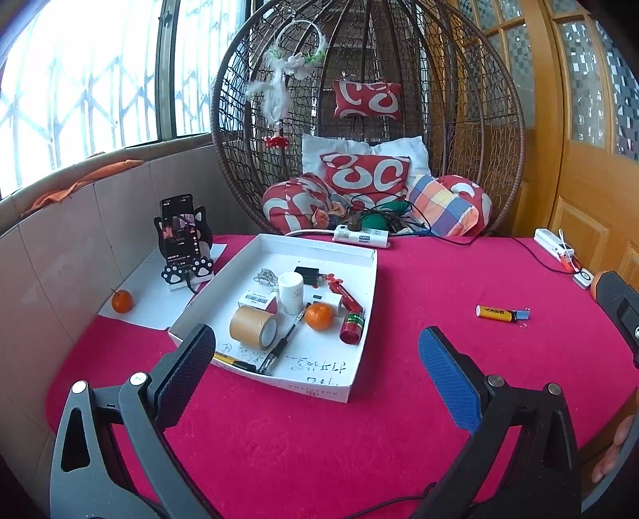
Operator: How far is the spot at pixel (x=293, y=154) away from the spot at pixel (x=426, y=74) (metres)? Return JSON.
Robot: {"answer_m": 0.727}
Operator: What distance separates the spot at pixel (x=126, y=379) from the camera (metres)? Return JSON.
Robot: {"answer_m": 0.239}
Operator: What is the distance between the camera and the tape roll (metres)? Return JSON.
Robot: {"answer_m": 0.288}
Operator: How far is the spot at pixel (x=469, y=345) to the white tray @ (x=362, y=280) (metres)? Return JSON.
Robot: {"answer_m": 0.224}
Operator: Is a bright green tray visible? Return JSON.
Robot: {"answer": false}
